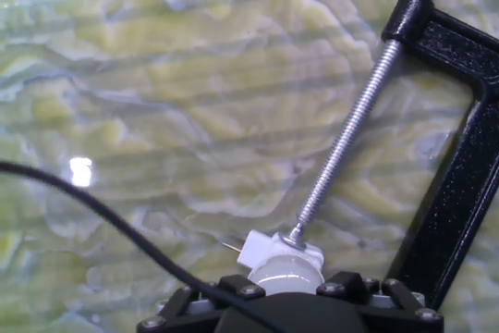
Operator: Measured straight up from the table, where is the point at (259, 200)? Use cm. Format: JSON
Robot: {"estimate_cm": 0}
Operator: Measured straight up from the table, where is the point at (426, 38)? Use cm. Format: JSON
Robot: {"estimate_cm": 2}
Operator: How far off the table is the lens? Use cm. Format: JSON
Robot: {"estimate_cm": 34}
